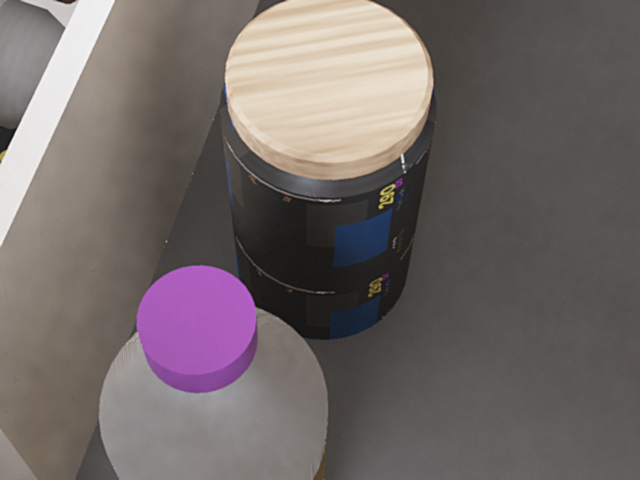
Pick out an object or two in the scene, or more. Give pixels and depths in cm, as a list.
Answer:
- bottle (213, 389): 28.8 cm

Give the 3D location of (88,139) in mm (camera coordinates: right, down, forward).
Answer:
(-80, -35, 389)

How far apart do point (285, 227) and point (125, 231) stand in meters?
0.08

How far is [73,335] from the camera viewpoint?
426 millimetres

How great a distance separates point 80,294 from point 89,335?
0.03 m

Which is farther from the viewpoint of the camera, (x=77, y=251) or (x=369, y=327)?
(x=369, y=327)

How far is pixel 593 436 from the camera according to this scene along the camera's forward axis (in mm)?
488

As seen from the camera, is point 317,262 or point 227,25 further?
point 227,25

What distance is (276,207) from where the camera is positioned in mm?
406

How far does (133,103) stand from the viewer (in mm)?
429

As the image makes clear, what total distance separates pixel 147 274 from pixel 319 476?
0.18 m

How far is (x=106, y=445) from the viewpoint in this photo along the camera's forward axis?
33.2cm

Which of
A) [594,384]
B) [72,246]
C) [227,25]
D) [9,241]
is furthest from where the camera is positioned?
[227,25]

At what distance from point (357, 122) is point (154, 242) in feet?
0.52

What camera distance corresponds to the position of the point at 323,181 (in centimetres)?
38.9

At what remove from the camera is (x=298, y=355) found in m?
0.33

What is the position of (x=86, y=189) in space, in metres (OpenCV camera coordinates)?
(-0.083, -0.018, 0.400)

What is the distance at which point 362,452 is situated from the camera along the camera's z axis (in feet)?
1.58
